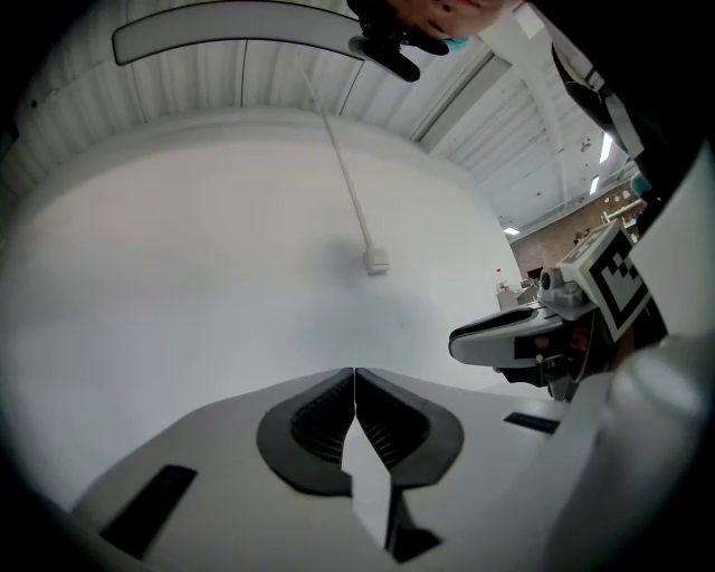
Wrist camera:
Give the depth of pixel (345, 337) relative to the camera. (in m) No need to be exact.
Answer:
0.53
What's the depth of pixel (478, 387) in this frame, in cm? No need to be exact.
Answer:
71
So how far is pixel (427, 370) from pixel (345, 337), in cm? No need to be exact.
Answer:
38
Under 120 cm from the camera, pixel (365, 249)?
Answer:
yes
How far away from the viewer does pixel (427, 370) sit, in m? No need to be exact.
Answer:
0.62
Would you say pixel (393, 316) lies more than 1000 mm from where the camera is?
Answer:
no
